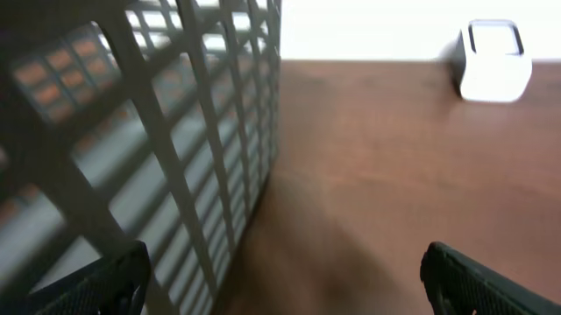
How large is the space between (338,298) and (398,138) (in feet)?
0.782

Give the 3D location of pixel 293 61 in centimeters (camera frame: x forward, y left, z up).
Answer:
(59.9, -2.3, 20.3)

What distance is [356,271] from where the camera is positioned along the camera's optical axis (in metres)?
0.263

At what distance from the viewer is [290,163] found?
373 mm

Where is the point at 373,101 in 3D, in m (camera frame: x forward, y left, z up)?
(0.467, -0.150, 0.092)

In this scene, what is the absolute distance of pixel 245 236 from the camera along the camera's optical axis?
11.72 inches

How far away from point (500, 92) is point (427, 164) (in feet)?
0.665

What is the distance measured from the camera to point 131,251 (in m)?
0.088

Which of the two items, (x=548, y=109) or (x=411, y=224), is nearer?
(x=411, y=224)

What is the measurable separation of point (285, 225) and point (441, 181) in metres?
0.192

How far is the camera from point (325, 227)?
29.9cm

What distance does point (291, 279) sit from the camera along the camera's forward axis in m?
0.262

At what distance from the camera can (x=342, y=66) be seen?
22.40 inches

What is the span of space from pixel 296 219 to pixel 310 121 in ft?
0.596

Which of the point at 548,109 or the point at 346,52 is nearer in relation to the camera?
the point at 548,109

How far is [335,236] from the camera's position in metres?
0.291

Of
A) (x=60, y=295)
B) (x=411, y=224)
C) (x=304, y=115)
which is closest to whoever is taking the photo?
(x=60, y=295)
